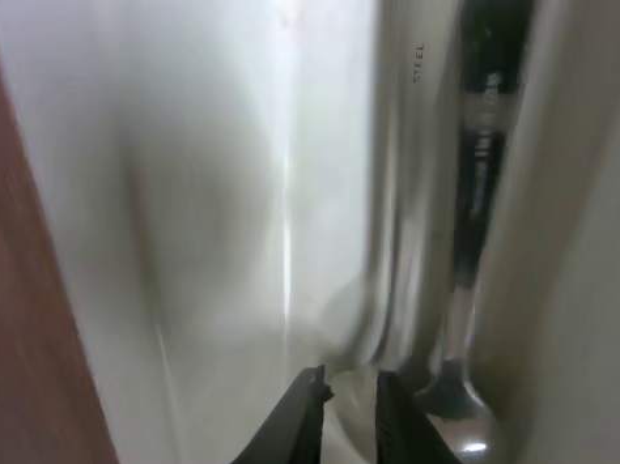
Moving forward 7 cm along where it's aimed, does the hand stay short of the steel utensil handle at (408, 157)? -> no
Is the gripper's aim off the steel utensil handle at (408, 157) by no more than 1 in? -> no
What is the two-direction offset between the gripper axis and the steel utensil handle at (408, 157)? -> right: 1.5 cm / up: 4.5 cm
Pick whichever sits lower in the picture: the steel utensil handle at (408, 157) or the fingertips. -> the fingertips
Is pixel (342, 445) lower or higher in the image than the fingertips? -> lower
